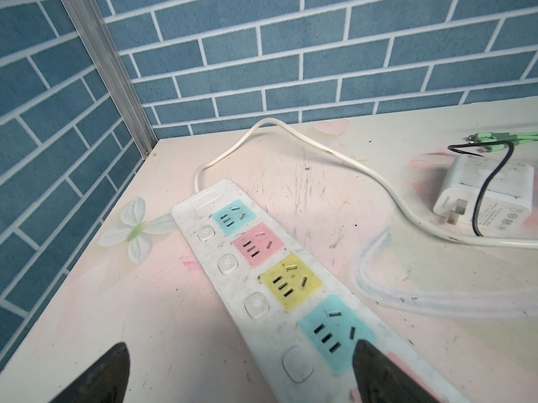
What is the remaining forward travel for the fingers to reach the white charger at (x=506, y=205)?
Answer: 0.106 metres
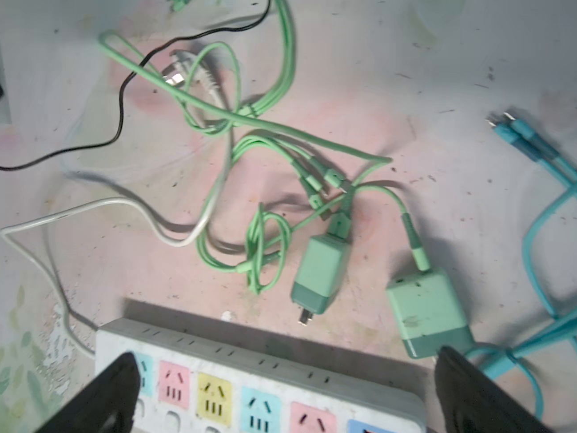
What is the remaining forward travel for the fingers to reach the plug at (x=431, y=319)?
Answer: 0.074 metres
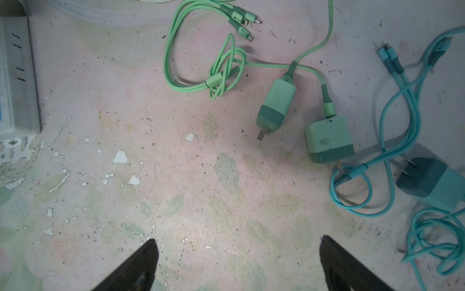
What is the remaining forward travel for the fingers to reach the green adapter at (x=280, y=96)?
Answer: 0.115 metres
